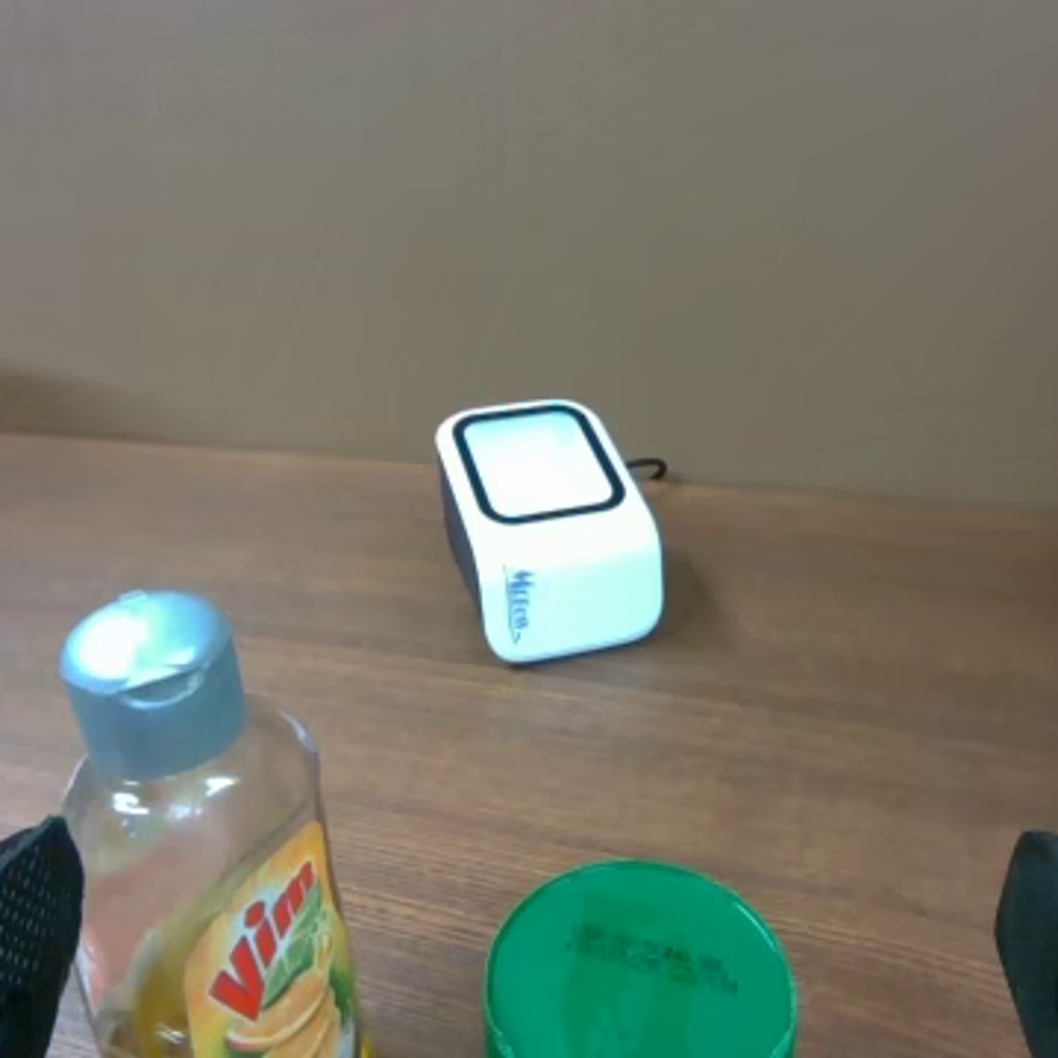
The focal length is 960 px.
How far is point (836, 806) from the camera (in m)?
0.36
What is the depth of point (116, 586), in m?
0.54
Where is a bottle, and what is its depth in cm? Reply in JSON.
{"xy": [213, 959], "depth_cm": 19.2}
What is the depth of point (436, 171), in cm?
59.2
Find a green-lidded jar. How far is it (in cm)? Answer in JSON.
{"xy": [639, 971], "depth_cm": 20.2}
